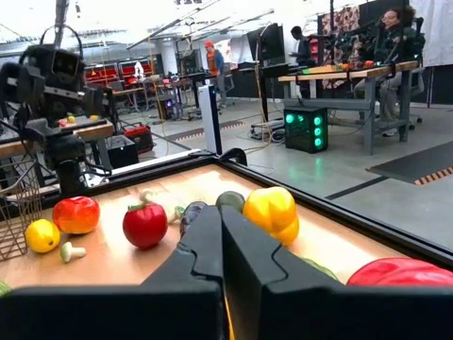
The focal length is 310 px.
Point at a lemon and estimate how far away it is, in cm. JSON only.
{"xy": [41, 232], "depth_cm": 49.7}
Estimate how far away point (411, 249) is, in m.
0.367
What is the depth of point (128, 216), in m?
0.466
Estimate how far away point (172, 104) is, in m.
5.315
